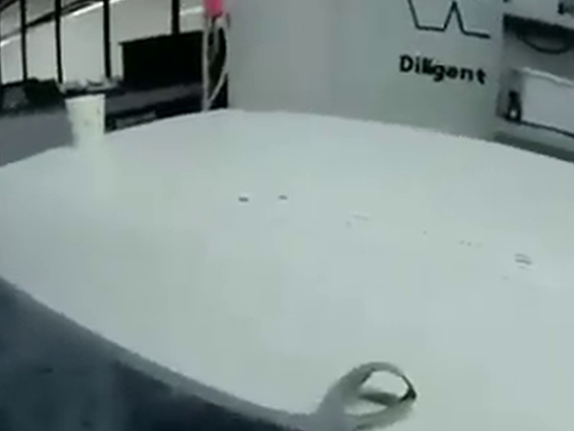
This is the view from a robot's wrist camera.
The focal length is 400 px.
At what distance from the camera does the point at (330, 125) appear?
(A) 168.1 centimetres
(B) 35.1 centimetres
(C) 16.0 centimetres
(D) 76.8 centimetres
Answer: (D)
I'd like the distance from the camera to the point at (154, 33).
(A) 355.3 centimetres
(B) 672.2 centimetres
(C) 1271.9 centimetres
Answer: (A)
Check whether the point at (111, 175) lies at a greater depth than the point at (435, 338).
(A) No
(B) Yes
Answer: (B)
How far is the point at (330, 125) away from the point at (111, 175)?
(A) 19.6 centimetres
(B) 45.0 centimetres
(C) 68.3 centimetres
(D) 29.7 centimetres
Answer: (B)
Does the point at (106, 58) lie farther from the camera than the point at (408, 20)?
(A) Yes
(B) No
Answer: (A)
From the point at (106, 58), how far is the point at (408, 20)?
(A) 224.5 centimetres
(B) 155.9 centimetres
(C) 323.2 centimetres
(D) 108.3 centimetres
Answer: (C)
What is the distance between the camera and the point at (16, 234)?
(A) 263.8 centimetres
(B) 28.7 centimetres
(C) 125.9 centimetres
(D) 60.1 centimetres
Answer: (B)
